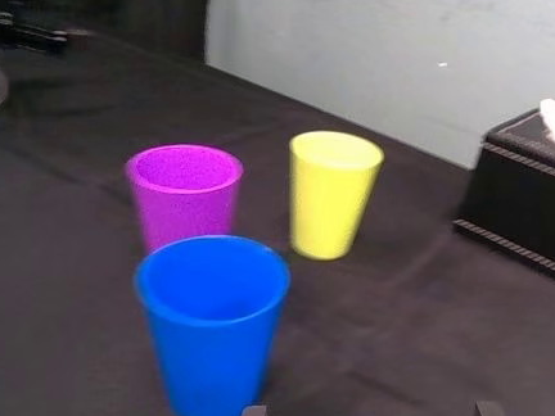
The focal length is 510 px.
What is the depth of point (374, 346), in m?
0.323
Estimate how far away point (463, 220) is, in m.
0.449
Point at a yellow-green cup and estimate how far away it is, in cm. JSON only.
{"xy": [335, 166], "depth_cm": 33.4}
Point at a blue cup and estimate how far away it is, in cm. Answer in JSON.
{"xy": [212, 290], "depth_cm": 26.4}
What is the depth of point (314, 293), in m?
0.357
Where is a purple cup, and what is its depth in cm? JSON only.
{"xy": [186, 175], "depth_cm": 33.7}
